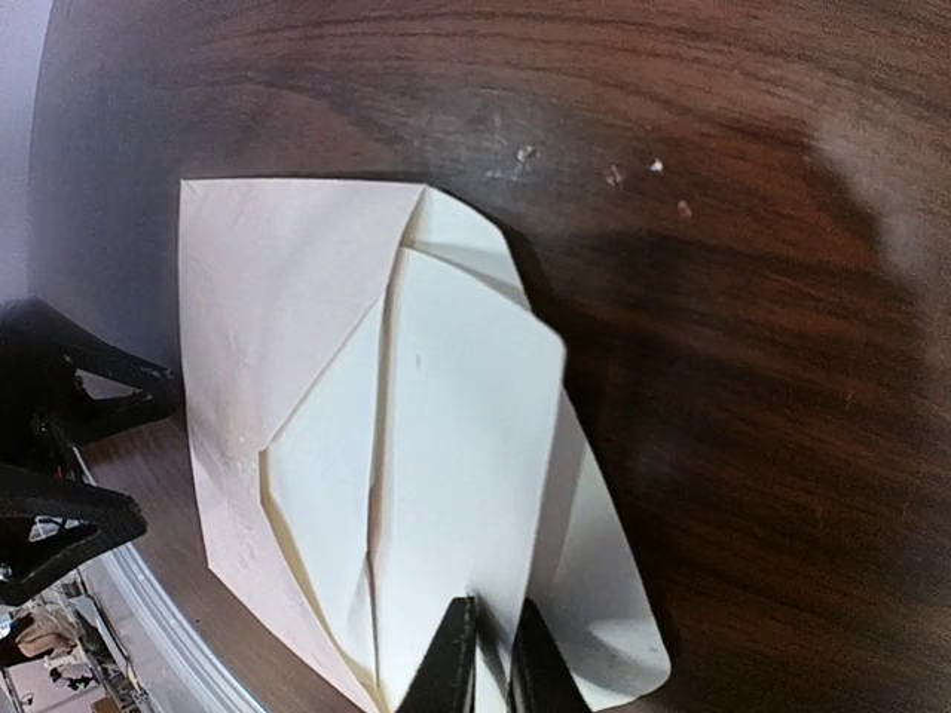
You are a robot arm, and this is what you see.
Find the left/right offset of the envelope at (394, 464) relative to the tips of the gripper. left by 2.0cm
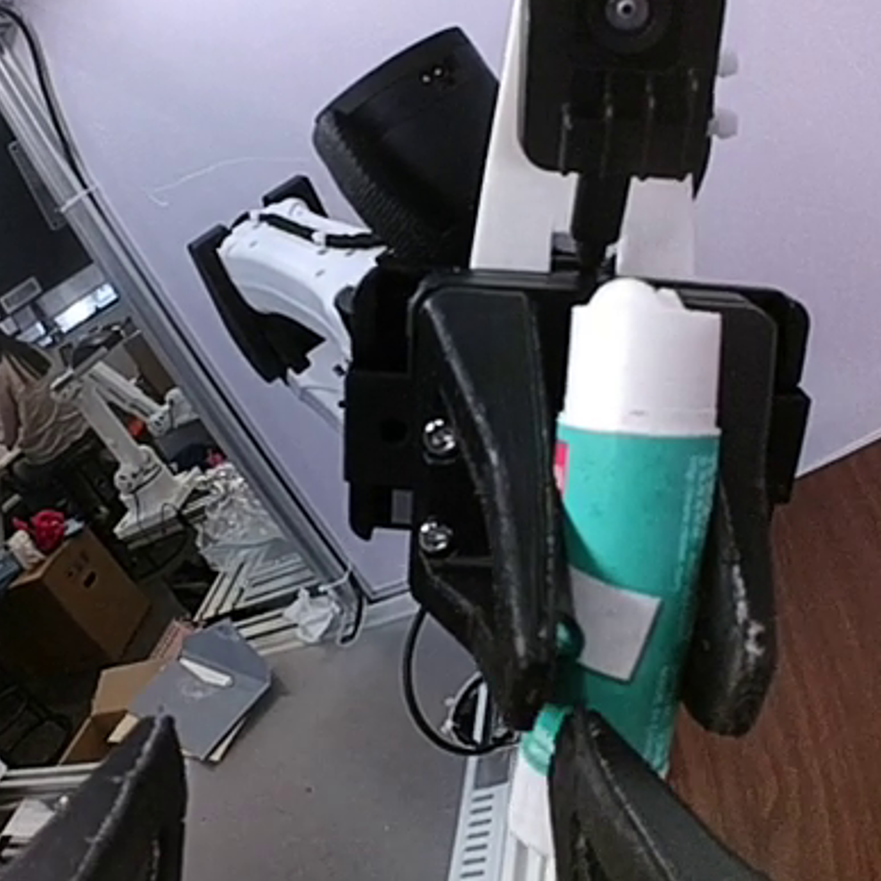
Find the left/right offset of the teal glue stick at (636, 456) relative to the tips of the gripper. right by 3.3cm
